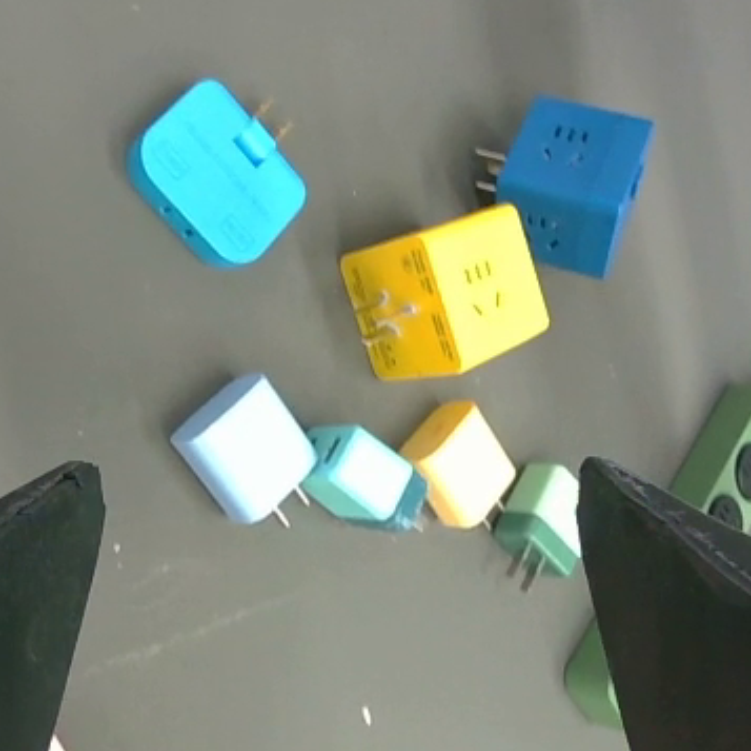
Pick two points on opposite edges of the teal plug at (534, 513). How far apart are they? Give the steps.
Real span ≈ 5.6 cm
Edges: (533, 463), (537, 575)
Apparent span = √((537 - 533)² + (575 - 463)²) = 112 px
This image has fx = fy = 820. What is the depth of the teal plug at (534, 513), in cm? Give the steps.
Distance = focal length · real span / apparent span = 820 · 5.6 / 112 = 41.0 cm
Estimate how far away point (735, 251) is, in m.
0.57
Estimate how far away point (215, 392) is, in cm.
33.7
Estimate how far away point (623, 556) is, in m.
0.12
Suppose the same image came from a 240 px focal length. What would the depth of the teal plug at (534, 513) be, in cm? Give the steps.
Distance = focal length · real span / apparent span = 240 · 5.6 / 112 = 12.0 cm
